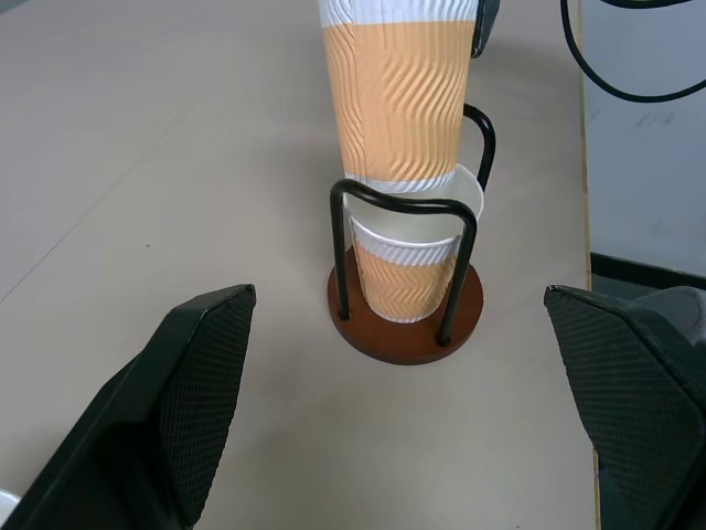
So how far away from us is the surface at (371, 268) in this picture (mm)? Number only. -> 242
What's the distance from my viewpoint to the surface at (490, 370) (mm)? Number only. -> 261
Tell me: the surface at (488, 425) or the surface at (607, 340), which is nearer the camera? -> surface at (607, 340)
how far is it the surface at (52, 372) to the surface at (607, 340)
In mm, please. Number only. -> 305
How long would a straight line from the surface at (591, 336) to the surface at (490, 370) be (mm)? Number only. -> 186
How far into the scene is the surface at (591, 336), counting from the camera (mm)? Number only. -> 85
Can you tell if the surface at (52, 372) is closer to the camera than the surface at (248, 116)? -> yes
